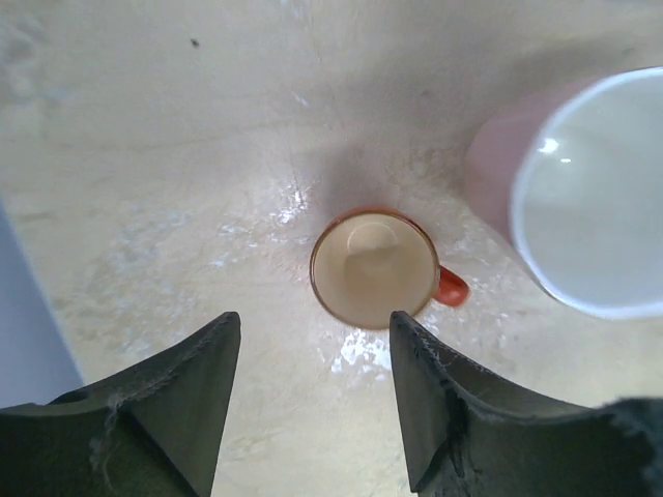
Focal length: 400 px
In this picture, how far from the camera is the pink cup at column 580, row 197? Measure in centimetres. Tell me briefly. From the lens, the pink cup at column 580, row 197 is about 21.9 centimeters away.
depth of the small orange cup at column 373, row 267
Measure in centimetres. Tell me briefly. Measured from the camera, the small orange cup at column 373, row 267 is 20.5 centimeters away.
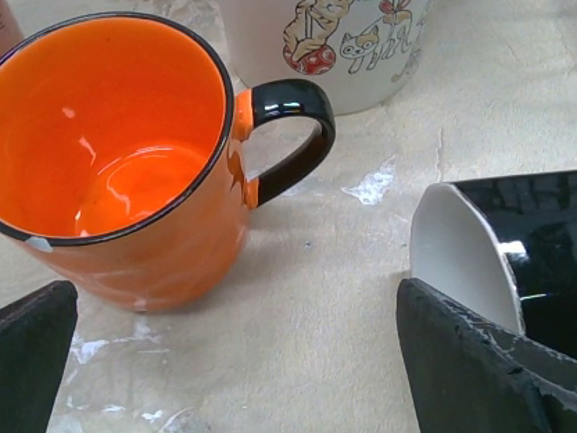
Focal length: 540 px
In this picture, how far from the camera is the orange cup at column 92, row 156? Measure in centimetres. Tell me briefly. From the lens, the orange cup at column 92, row 156 is about 23.2 centimeters away.
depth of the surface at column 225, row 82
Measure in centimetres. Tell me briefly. Measured from the camera, the surface at column 225, row 82 is 16.8 centimeters away.
